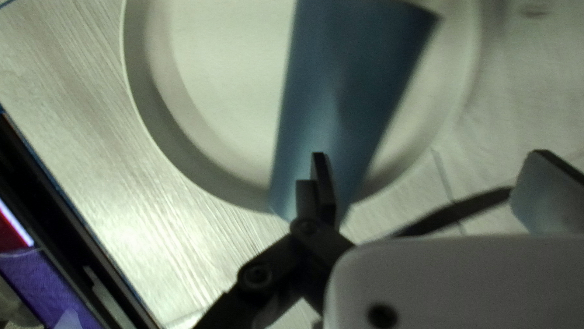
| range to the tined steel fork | not in frame |
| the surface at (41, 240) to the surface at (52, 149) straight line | 8 centimeters |
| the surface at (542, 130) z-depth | 27 centimeters |
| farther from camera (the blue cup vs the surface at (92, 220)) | the surface at (92, 220) |
